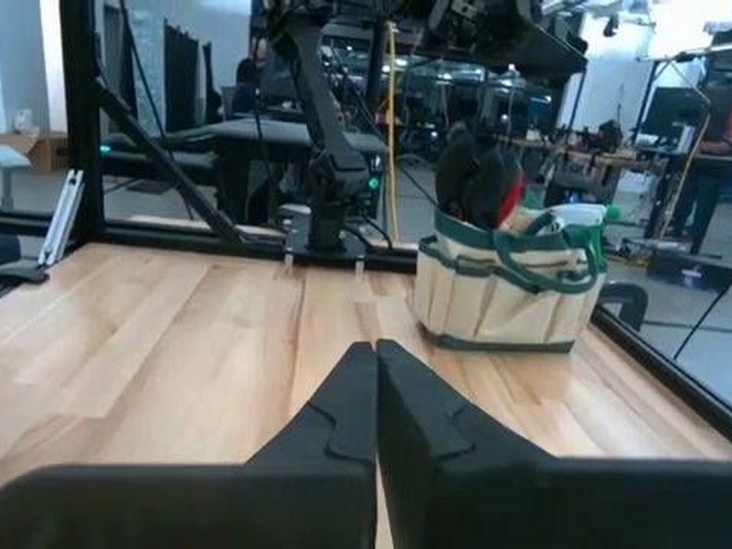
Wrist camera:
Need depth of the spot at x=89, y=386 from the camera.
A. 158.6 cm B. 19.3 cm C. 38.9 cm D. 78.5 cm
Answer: C
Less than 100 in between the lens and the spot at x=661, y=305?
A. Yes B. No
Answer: B
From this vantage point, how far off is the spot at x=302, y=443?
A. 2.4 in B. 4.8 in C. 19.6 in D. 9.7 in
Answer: A
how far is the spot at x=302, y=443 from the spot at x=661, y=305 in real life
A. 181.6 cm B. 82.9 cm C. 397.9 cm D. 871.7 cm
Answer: C
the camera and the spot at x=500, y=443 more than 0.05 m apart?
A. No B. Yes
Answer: B
